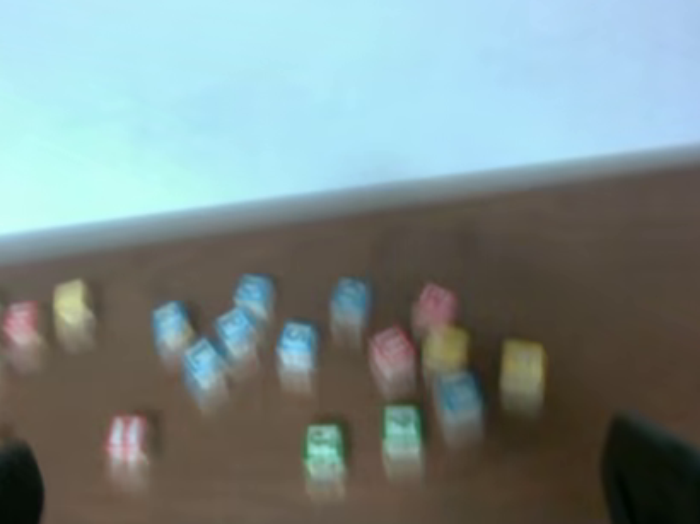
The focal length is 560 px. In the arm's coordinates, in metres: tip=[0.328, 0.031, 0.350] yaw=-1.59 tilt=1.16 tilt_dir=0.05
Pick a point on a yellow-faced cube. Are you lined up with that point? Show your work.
Yellow-faced cube: pixel (449, 340)
Going straight down, the gripper lands: below the image
Offset right in the image: about 0.073 m
Offset up in the image: about 0.242 m
Image right, in the arm's axes = (cos(yaw), sin(yaw)) = (cos(-1.59), sin(-1.59)) = (-0.019, -1.000)
Image up, in the arm's axes = (-sin(yaw), cos(yaw)) = (1.000, -0.019)
Move = offset right * image right + offset up * image up = 0.073 * (-0.019, -1.000) + 0.242 * (1.000, -0.019) = (0.241, -0.078) m
New position = tip + move = (0.328, 0.031) + (0.241, -0.078) = (0.569, -0.047) m
Length of the move = sqrt(0.241^2 + (-0.078)^2) = 0.253 m
Lined up (within 0.02 m)? 0.253 >= 0.02, so no
